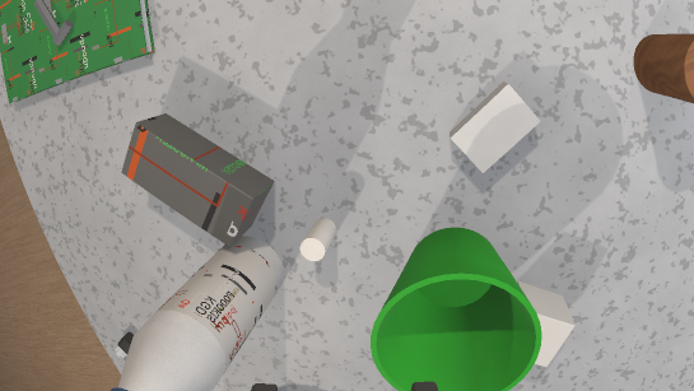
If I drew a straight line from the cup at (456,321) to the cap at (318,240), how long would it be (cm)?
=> 10.4
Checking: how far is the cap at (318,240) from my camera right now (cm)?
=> 24.1
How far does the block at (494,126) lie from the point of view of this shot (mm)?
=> 212
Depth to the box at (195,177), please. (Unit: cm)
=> 23.8
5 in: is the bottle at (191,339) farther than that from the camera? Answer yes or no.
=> yes
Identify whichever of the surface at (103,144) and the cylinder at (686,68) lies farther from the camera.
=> surface at (103,144)
